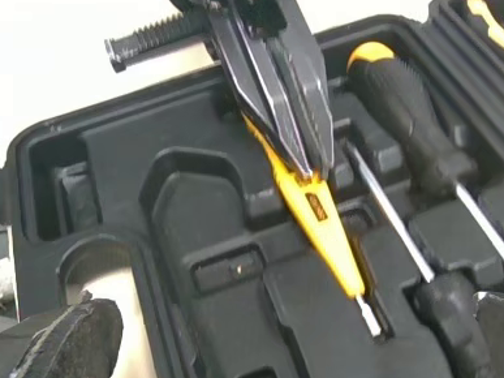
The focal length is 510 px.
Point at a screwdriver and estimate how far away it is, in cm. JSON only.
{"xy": [388, 86], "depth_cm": 20.6}
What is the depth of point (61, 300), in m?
0.176
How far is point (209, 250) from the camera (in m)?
0.197
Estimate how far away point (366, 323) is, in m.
0.165
